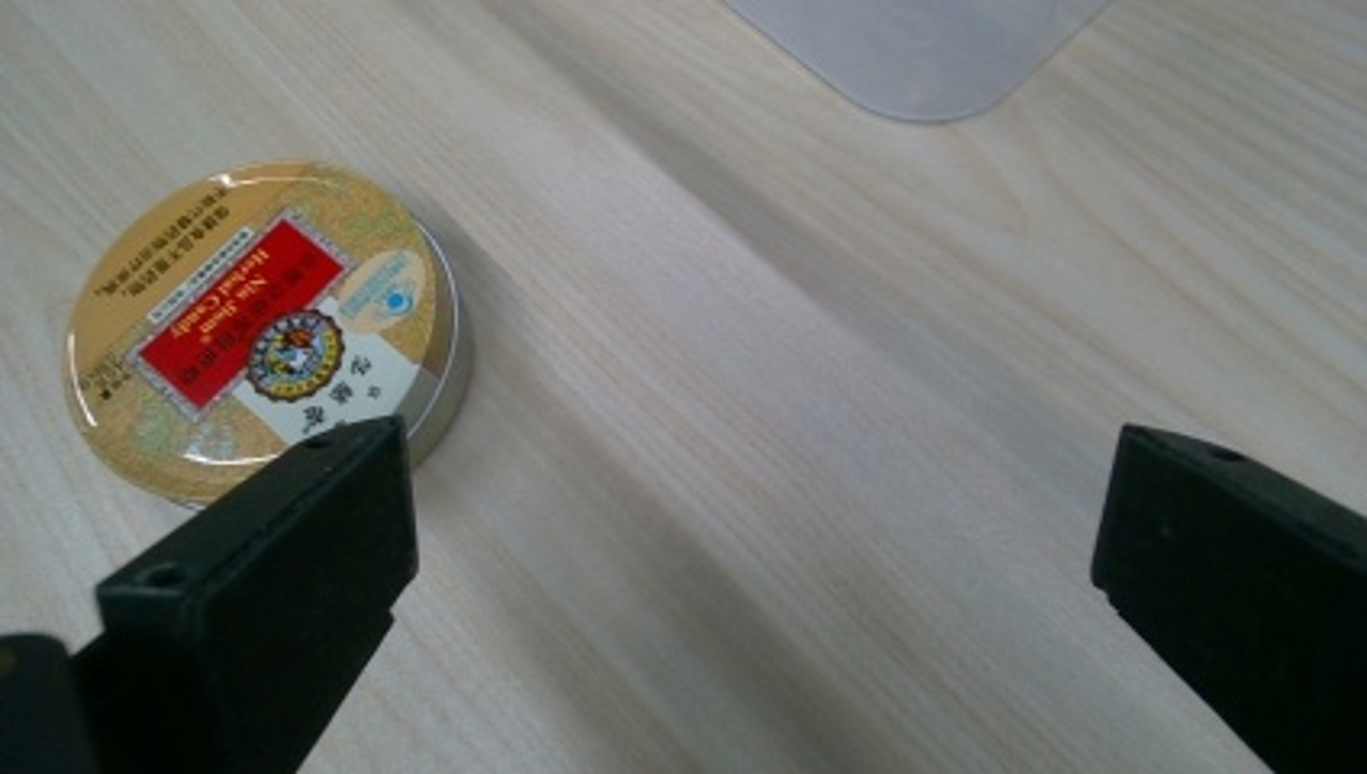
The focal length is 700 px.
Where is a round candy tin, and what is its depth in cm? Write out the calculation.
Location: (269, 317)
Endpoints: (66, 365), (456, 292)
Apparent size = √((456 − 66)² + (365 − 292)²) = 397 px
Real size ≈ 7.1 cm
Depth = focal length × real size ÷ apparent size = 700 × 7.1 ÷ 397 = 12.5 cm
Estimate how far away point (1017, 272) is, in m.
0.157
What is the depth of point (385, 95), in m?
0.174
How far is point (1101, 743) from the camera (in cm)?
12.8
